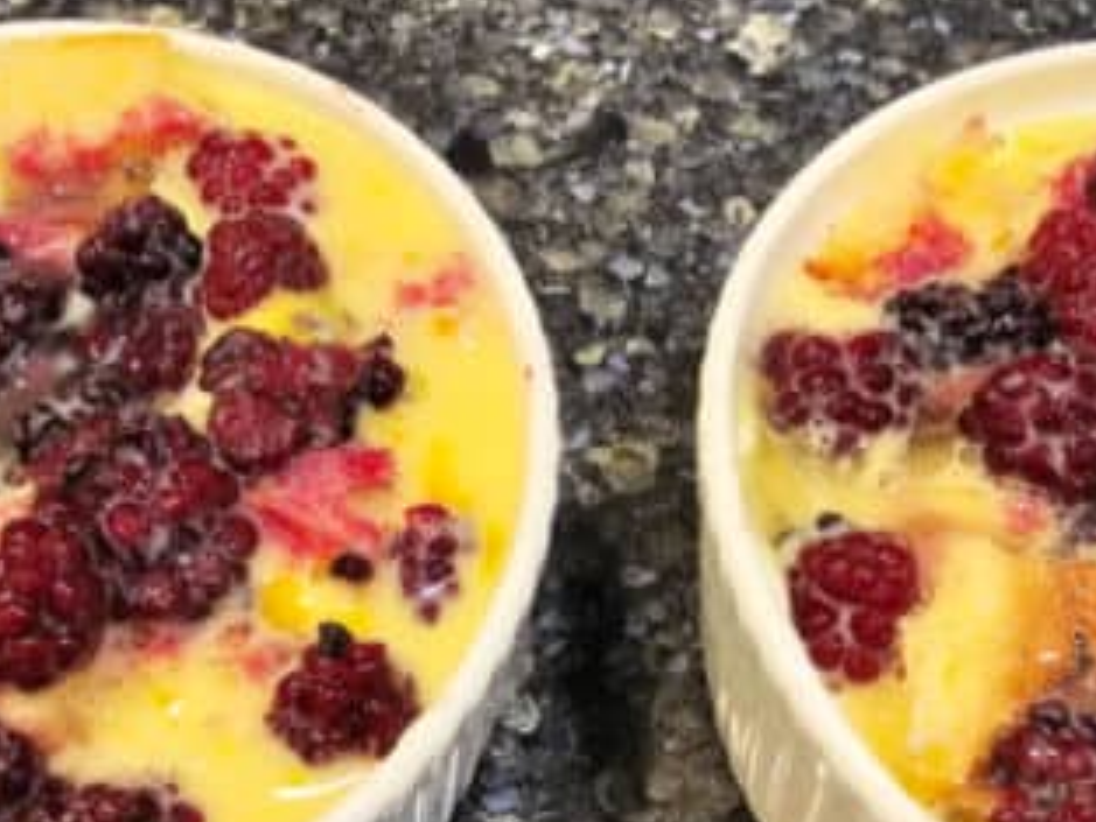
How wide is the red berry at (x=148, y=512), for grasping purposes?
approximately 0.017 m
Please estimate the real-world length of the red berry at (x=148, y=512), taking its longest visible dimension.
approximately 0.024 m
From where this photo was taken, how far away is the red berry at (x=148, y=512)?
approximately 0.323 m
